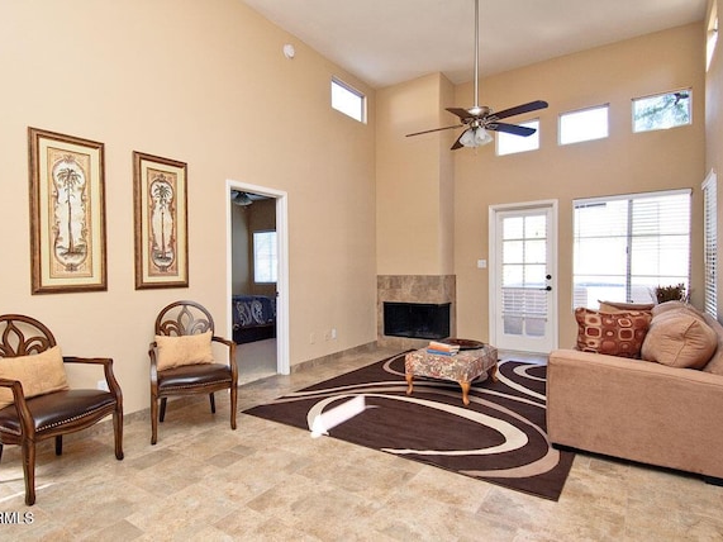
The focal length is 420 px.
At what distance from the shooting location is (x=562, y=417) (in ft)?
9.37

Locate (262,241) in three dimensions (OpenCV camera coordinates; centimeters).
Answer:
(-230, -69, 960)

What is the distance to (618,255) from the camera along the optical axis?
5.56 meters

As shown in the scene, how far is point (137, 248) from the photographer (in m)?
3.50

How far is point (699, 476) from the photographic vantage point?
255 centimetres

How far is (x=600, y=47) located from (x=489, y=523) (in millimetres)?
6024

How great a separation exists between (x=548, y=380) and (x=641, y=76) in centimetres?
466

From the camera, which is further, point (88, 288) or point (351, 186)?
point (351, 186)

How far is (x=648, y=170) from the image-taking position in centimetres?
536

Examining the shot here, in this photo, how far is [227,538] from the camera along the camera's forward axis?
77.8 inches

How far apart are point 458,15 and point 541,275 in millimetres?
3567

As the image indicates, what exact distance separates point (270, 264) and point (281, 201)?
4.54 m

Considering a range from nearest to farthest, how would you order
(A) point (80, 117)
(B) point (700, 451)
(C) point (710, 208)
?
(B) point (700, 451)
(A) point (80, 117)
(C) point (710, 208)

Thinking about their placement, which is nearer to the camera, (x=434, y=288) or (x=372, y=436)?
(x=372, y=436)

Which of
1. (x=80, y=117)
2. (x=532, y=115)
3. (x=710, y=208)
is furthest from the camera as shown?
(x=532, y=115)

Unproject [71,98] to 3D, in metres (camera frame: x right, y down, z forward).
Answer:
(-2.19, -1.30, 3.07)

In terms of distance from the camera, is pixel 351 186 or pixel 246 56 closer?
pixel 246 56

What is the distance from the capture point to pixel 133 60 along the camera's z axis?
345 cm

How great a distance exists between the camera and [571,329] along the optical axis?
585 centimetres

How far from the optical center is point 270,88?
190 inches

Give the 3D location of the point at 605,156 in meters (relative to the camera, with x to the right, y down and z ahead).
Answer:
(3.20, -1.51, 5.62)

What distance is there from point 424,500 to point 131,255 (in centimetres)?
293

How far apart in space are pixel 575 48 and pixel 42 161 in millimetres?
6221
